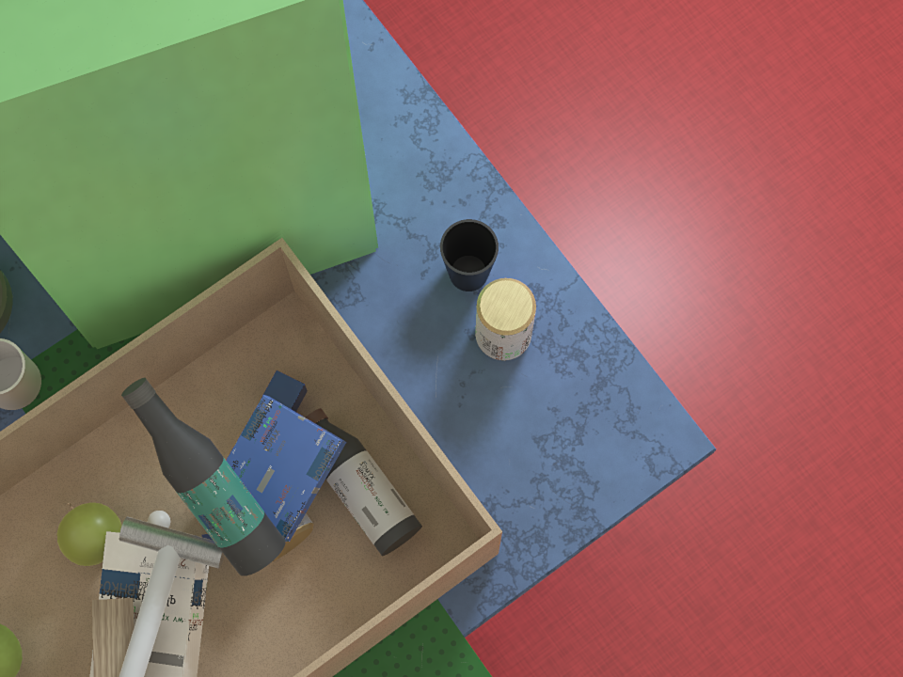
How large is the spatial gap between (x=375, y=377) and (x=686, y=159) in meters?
1.031

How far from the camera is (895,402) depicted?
2.588 m

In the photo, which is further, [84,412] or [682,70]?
[682,70]

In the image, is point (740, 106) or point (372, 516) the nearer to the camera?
point (372, 516)

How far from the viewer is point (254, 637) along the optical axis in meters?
1.901

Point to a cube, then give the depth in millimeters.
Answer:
[286, 390], 1937 millimeters

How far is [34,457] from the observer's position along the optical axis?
1908 mm

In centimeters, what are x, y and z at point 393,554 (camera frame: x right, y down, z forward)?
(-6.6, 24.5, 192.5)

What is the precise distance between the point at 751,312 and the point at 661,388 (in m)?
0.691

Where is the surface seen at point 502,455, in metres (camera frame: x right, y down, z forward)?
(0.059, 0.135, 1.957)

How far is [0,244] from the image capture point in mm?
2025

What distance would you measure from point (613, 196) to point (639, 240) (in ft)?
0.266

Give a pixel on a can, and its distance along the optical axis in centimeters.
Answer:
[504, 319], 187.3 centimeters

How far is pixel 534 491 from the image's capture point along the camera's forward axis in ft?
6.385

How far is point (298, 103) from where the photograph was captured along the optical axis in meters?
1.541

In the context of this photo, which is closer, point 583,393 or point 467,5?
point 583,393

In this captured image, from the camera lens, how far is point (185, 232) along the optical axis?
5.712 feet

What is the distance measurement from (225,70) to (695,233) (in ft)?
4.470

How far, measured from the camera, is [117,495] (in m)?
1.943
